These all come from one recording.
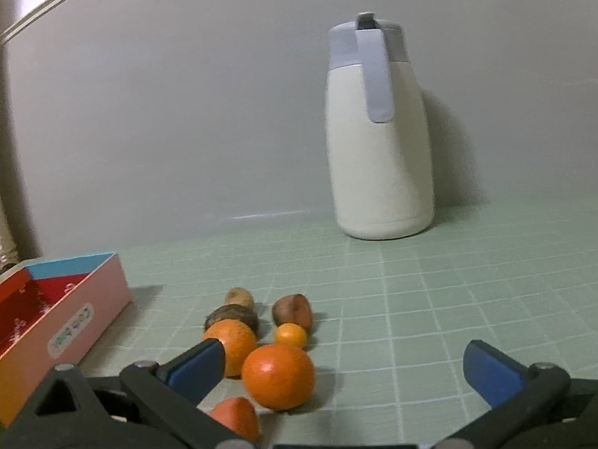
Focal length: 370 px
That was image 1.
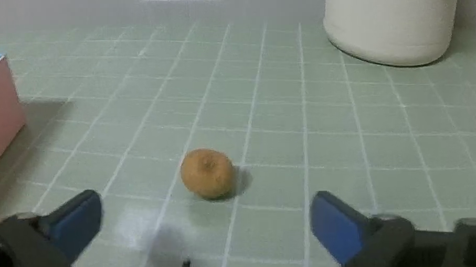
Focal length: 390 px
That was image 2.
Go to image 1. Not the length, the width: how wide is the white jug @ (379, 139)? 0.123 meters.
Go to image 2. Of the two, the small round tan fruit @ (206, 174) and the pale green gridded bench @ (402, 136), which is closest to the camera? The small round tan fruit.
